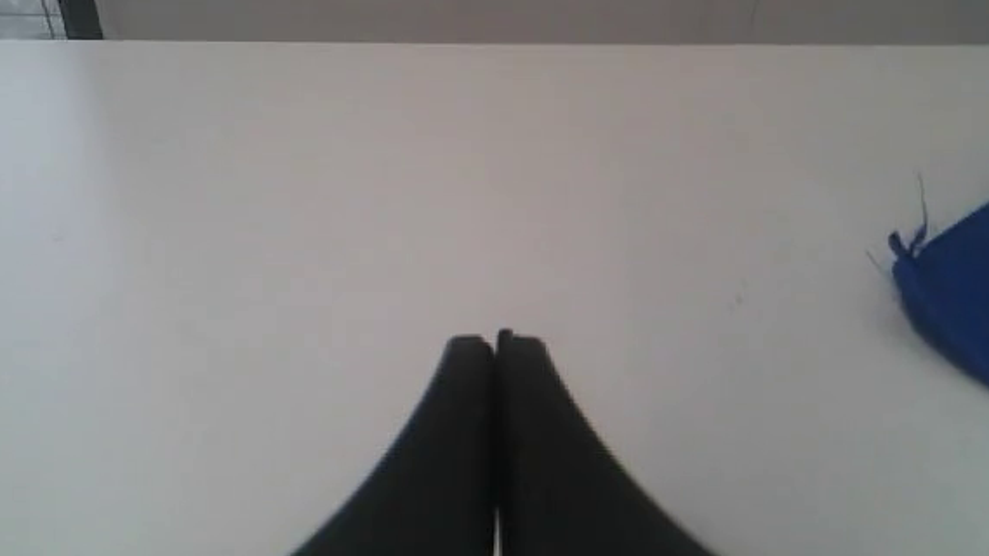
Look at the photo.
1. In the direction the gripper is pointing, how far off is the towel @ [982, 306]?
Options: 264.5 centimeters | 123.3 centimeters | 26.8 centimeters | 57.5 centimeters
26.8 centimeters
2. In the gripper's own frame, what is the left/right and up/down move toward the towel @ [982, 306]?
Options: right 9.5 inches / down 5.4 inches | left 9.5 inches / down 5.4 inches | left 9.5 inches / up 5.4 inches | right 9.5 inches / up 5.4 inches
right 9.5 inches / down 5.4 inches
